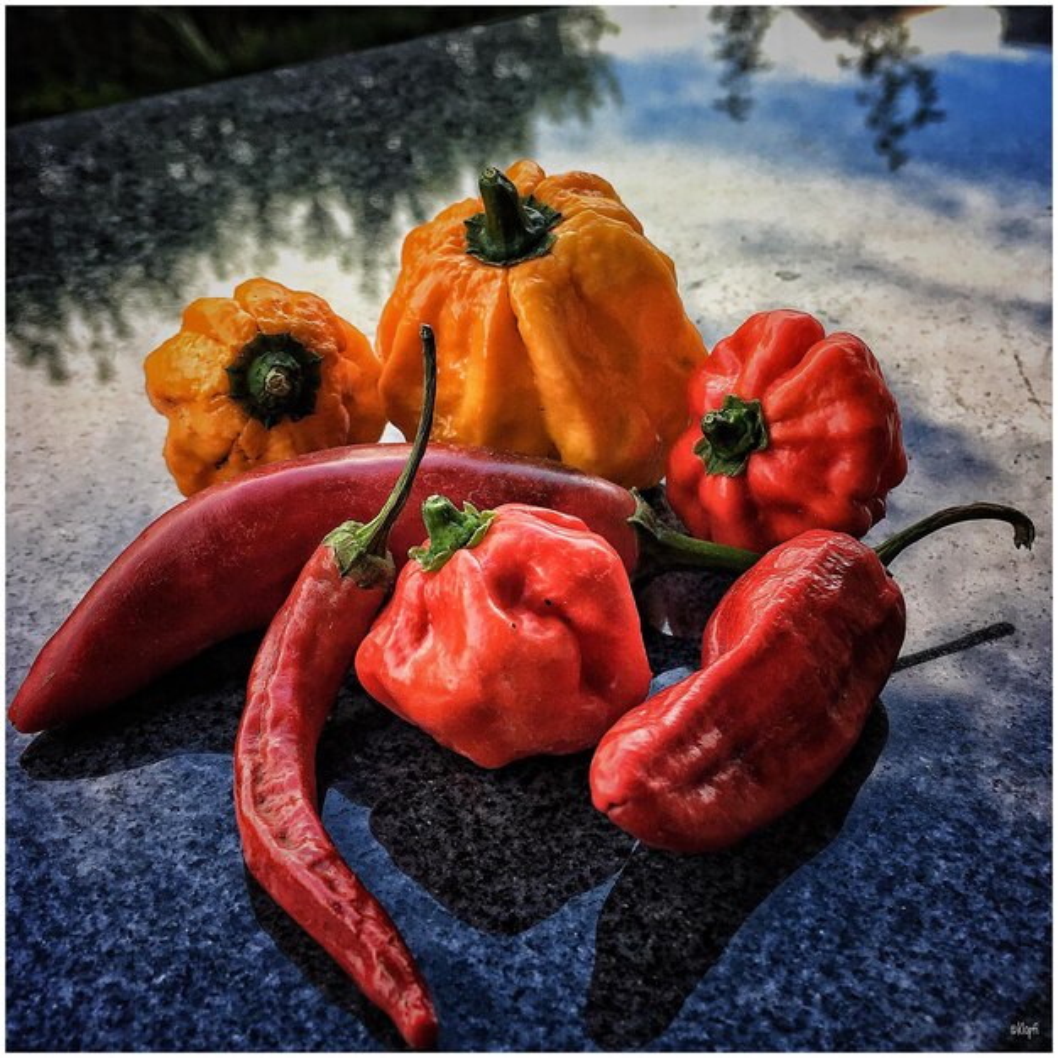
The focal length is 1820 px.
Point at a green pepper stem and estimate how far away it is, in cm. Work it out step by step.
Pixel: (377, 531)
Endpoints: (357, 578), (431, 332)
Apparent size = √((431 − 357)² + (578 − 332)²) = 257 px
Actual size ≈ 4.4 cm
Depth = focal length × actual size ÷ apparent size = 1820 × 4.4 ÷ 257 = 31.2 cm
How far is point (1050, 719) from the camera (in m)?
0.31
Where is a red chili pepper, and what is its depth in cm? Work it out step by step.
Pixel: (272, 546)
Endpoints: (19, 688), (617, 485)
Apparent size = √((617 − 19)² + (688 − 485)²) = 632 px
Actual size ≈ 11.3 cm
Depth = focal length × actual size ÷ apparent size = 1820 × 11.3 ÷ 632 = 32.5 cm
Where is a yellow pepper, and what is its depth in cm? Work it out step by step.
Pixel: (543, 327)
Endpoints: (414, 229), (681, 428)
Apparent size = √((681 − 414)² + (428 − 229)²) = 333 px
Actual size ≈ 6.4 cm
Depth = focal length × actual size ÷ apparent size = 1820 × 6.4 ÷ 333 = 35.0 cm
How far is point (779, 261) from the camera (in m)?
0.47
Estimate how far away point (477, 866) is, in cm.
28.9
